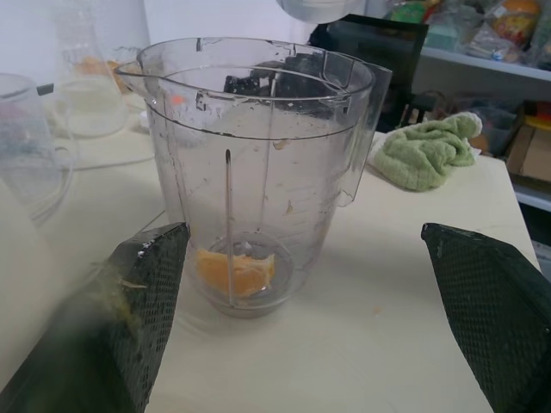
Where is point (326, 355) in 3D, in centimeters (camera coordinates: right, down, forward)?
(3.7, 10.1, 23.3)

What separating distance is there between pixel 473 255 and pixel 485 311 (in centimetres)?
1.2

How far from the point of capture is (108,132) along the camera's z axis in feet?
1.522

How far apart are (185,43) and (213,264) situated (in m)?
0.137

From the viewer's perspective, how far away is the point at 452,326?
0.085m

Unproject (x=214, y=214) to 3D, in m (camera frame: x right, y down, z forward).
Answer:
(-0.030, 0.003, 0.175)

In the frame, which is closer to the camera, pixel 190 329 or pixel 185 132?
pixel 185 132

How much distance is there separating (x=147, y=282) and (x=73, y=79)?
0.474 meters

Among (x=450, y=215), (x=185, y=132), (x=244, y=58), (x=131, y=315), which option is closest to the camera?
(x=131, y=315)

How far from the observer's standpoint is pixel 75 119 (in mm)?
452

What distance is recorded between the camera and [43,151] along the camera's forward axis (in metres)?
0.353

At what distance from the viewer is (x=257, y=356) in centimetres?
22.8

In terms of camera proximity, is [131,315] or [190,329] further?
[190,329]

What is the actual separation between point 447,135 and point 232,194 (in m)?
0.421

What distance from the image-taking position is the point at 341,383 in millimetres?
217

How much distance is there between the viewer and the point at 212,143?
14.8 cm

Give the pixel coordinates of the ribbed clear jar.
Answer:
(257, 155)

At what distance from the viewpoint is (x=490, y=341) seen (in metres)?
0.070
